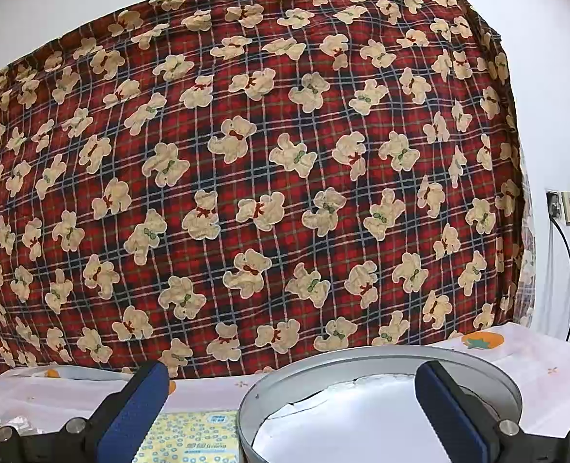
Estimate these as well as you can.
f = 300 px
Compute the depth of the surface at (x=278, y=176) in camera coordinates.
45.2 cm

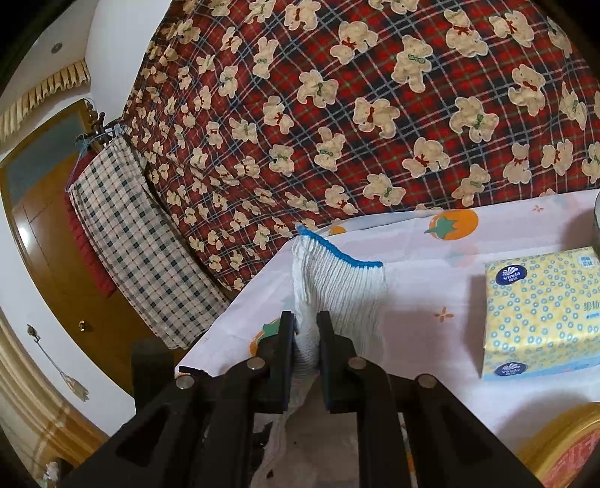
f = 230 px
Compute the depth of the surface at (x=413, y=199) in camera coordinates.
35.2 cm

